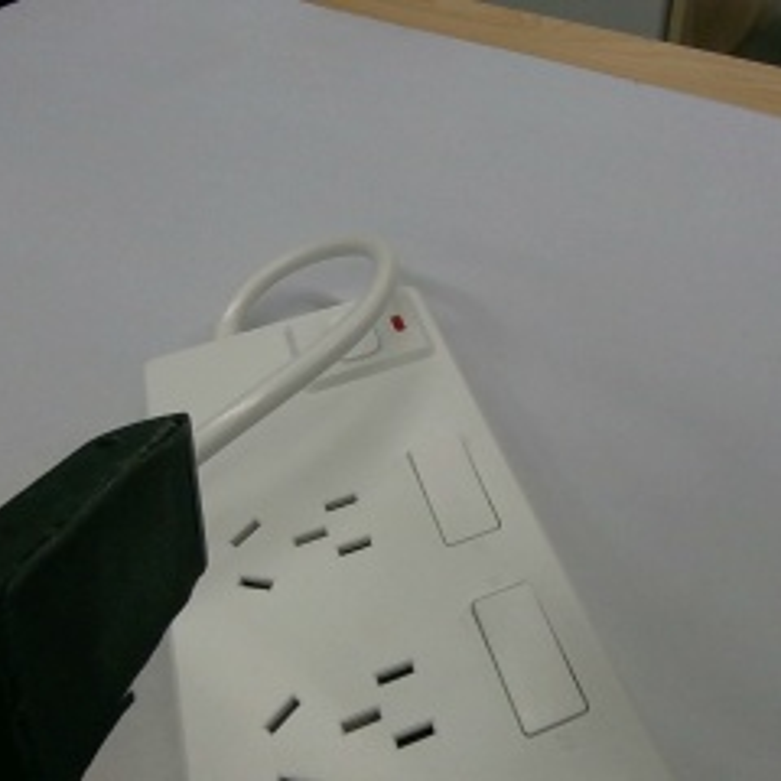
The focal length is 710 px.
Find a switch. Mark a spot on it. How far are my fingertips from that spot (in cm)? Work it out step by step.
Where the fingertips would meet: at (522, 444), depth: about 11.2 cm
Switch: at (522, 642), depth: about 14.5 cm
Forward = object depth - fingertip depth = 14.5 - 11.2 = 3.3 cm
Right of the fingertips: about 0.3 cm
Down from the fingertips: about 4.3 cm
Total distance = sqrt(forward^2 + right^2 + down^2) = sqrt(3.3^2 + 0.3^2 + 4.3^2) = 5.4 cm
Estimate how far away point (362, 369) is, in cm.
19.5
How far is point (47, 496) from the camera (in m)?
0.072
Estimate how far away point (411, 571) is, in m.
0.157
